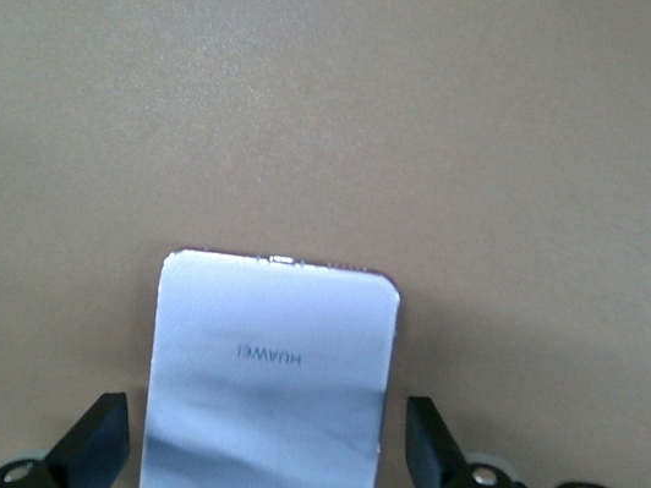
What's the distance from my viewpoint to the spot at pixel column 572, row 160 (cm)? 16.3 centimeters
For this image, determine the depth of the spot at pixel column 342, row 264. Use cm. 16.0 centimeters
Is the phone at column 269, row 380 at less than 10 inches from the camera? yep
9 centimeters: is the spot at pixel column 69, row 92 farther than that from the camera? yep
